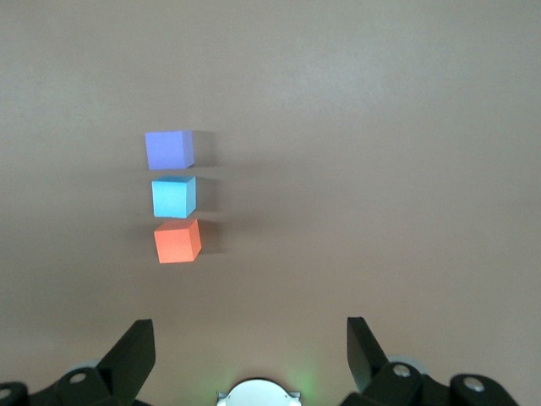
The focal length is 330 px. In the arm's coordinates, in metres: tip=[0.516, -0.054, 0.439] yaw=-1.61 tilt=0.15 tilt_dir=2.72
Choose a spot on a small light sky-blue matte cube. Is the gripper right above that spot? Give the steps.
Small light sky-blue matte cube: pixel (173, 192)
Where the gripper would land: (277, 175)
Gap right in the picture ≈ -0.170 m
Gap up in the picture ≈ -0.018 m
Picture right, in the arm's axes = (cos(yaw), sin(yaw)) = (cos(-1.61), sin(-1.61)) = (-0.039, -0.999)
Picture up, in the arm's axes = (-sin(yaw), cos(yaw)) = (0.999, -0.039)
Move = gap right × picture right + gap up × picture up = -0.170 × (-0.039, -0.999) + (-0.018) × (0.999, -0.039) = (-0.011, 0.171) m
Goal = tip + move = (0.516, -0.054) + (-0.011, 0.171) = (0.505, 0.117) m
Length of the move = √((-0.011)² + 0.171²) = 0.171 m
Lined up (within 0.02 m)? 0.171 ≥ 0.02, so no
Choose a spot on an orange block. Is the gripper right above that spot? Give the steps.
Orange block: pixel (177, 237)
Where the gripper would land: (277, 175)
Gap right in the picture ≈ -0.170 m
Gap up in the picture ≈ -0.097 m
Picture right, in the arm's axes = (cos(yaw), sin(yaw)) = (cos(-1.61), sin(-1.61)) = (-0.039, -0.999)
Picture up, in the arm's axes = (-sin(yaw), cos(yaw)) = (0.999, -0.039)
Move = gap right × picture right + gap up × picture up = -0.170 × (-0.039, -0.999) + (-0.097) × (0.999, -0.039) = (-0.090, 0.174) m
Goal = tip + move = (0.516, -0.054) + (-0.090, 0.174) = (0.426, 0.120) m
Length of the move = √((-0.090)² + 0.174²) = 0.196 m
Lined up (within 0.02 m)? 0.196 ≥ 0.02, so no
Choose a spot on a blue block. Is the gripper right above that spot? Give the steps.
Blue block: pixel (170, 148)
Where the gripper would land: (277, 175)
Gap right in the picture ≈ -0.167 m
Gap up in the picture ≈ 0.055 m
Picture right, in the arm's axes = (cos(yaw), sin(yaw)) = (cos(-1.61), sin(-1.61)) = (-0.039, -0.999)
Picture up, in the arm's axes = (-sin(yaw), cos(yaw)) = (0.999, -0.039)
Move = gap right × picture right + gap up × picture up = -0.167 × (-0.039, -0.999) + 0.055 × (0.999, -0.039) = (0.061, 0.165) m
Goal = tip + move = (0.516, -0.054) + (0.061, 0.165) = (0.577, 0.111) m
Length of the move = √(0.061² + 0.165²) = 0.176 m
Lined up (within 0.02 m)? 0.176 ≥ 0.02, so no
